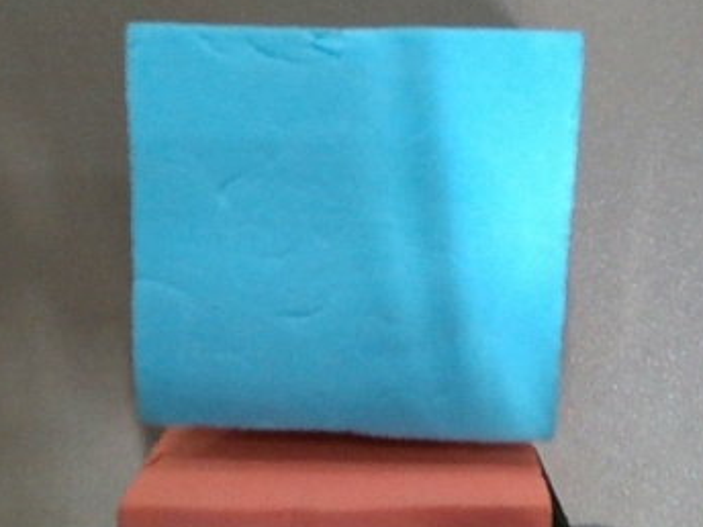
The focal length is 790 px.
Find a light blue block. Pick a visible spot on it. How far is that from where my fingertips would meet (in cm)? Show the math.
Where the fingertips would meet: at (357, 476), depth: about 16.4 cm
Light blue block: at (352, 195), depth: about 10.9 cm
Ahead = object depth - fingertip depth = 10.9 - 16.4 = -5.5 cm
Right of the fingertips: about 0.3 cm
Down from the fingertips: about -5.9 cm
Total distance = sqrt(ahead^2 + right^2 + down^2) = sqrt((-5.5)^2 + 0.3^2 + (-5.9)^2) = 8.1 cm
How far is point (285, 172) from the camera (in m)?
0.109
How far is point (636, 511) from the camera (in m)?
0.176
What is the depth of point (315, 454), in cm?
11.9
